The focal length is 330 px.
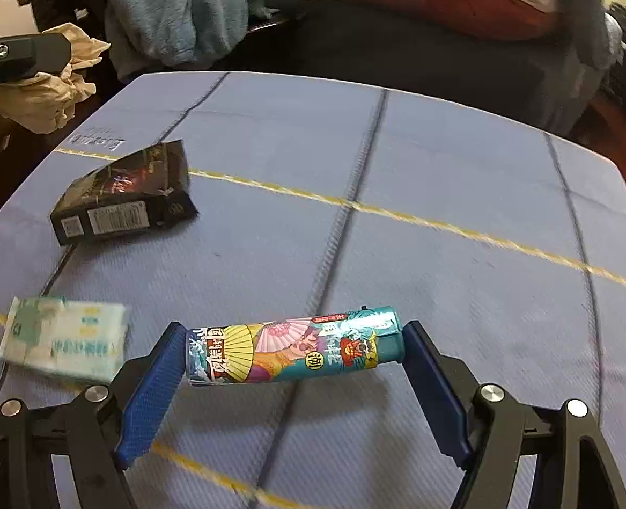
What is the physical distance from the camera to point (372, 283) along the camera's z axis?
163 millimetres

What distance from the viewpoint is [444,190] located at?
20.0 cm

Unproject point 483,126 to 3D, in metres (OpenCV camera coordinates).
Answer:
(0.151, -0.109, 0.245)

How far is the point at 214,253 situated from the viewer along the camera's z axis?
0.175 metres

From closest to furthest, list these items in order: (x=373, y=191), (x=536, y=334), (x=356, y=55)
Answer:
(x=536, y=334)
(x=373, y=191)
(x=356, y=55)

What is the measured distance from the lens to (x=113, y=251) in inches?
6.97

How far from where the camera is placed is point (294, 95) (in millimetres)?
270

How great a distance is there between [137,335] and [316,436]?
10.0cm

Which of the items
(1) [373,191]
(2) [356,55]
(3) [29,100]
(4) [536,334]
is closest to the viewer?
(3) [29,100]

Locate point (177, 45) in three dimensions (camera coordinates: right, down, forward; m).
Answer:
(-0.228, -0.357, 0.444)

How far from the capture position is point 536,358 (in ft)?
0.440

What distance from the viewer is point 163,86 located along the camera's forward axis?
0.306 meters

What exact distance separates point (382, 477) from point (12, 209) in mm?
345

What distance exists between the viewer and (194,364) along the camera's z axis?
105 mm

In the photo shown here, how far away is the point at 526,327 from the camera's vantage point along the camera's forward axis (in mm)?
144

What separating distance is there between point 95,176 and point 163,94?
165mm

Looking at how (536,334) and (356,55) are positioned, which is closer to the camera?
(536,334)

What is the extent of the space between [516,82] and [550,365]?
0.446 m

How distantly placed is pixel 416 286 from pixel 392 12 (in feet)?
1.796

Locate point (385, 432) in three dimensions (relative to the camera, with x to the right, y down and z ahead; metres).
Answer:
(0.031, 0.075, 0.122)

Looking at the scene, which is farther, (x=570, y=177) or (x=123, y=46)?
(x=123, y=46)

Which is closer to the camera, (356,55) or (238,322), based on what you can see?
(238,322)

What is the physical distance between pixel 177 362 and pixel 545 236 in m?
0.218
